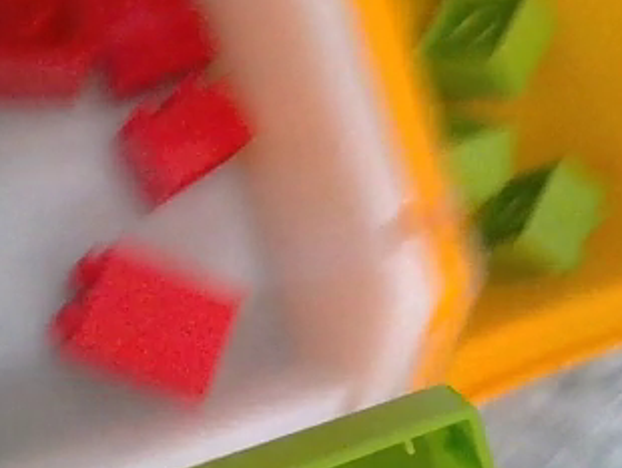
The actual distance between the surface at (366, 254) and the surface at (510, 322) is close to 6.6 cm.
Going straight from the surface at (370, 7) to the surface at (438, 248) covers 5.8 cm.
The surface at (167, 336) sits 20.3 cm from the camera.
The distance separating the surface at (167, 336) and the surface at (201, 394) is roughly 1.8 cm.
